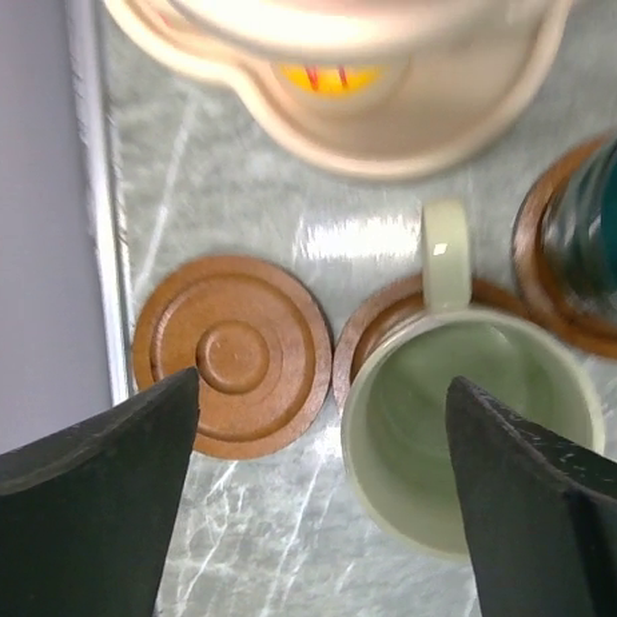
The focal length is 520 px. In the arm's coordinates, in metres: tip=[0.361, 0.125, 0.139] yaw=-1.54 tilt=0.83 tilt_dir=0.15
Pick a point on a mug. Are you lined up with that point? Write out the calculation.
Mug: pixel (399, 470)
Where the gripper would land, going straight down: (365, 345)
Error right in the picture ≈ 0.019 m
Error up in the picture ≈ -0.052 m
Picture right, in the arm's axes = (cos(yaw), sin(yaw)) = (cos(-1.54), sin(-1.54)) = (0.031, -1.000)
Picture up, in the arm's axes = (-sin(yaw), cos(yaw)) = (1.000, 0.031)
Move = error right * picture right + error up * picture up = 0.019 * (0.031, -1.000) + (-0.052) * (1.000, 0.031) = (-0.051, -0.021) m
Goal = tip + move = (0.361, 0.125) + (-0.051, -0.021) = (0.310, 0.104) m
Length of the move = sqrt((-0.051)^2 + (-0.021)^2) = 0.055 m
Lined up (within 0.02 m)? 0.055 >= 0.02, so no
